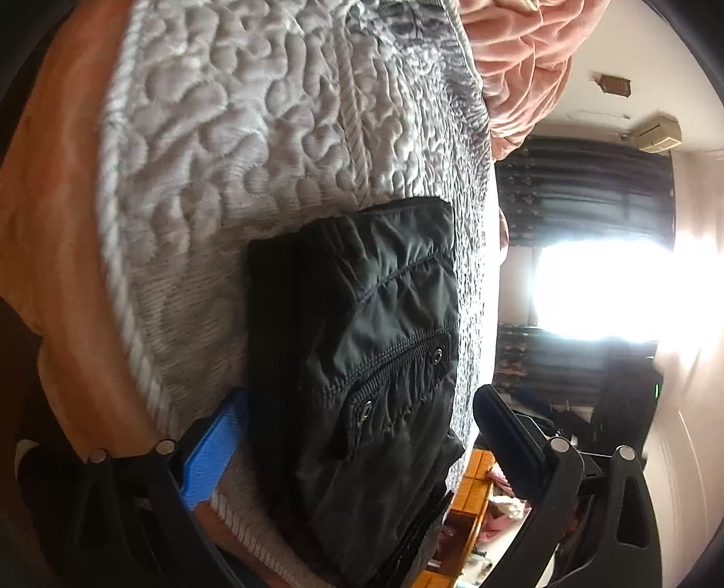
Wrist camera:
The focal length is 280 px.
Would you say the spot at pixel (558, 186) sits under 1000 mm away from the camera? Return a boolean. false
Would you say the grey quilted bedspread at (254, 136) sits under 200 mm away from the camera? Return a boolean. true
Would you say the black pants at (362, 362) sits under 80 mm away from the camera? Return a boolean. false
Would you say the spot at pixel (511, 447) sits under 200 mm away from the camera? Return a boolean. true
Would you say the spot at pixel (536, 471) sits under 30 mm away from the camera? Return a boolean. false
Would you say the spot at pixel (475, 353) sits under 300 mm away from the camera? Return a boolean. false
